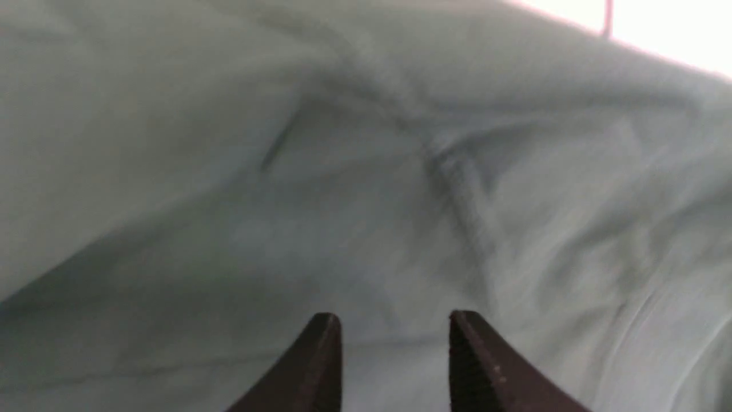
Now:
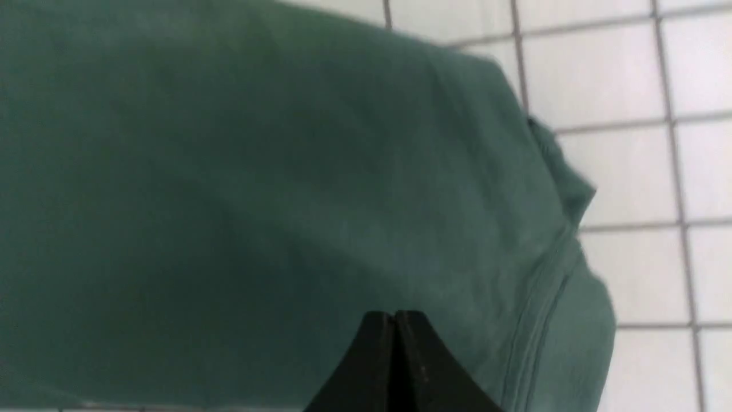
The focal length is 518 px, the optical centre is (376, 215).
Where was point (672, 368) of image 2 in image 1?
out of view
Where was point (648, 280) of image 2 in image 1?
out of view
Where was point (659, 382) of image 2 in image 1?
out of view
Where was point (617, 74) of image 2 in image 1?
out of view
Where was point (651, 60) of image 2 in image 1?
out of view
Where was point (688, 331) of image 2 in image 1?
out of view
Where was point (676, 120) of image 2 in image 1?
out of view
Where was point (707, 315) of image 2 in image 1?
out of view
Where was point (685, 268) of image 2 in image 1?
out of view
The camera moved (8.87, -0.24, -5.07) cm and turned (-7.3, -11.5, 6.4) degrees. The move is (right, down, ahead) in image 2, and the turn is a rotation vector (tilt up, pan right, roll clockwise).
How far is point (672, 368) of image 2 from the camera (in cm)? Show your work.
Match in image 1: out of view, so can't triangulate
Depth by eye ≈ 20.6 cm
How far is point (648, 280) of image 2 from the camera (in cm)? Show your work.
Match in image 1: out of view, so can't triangulate
Depth by eye ≈ 20.4 cm
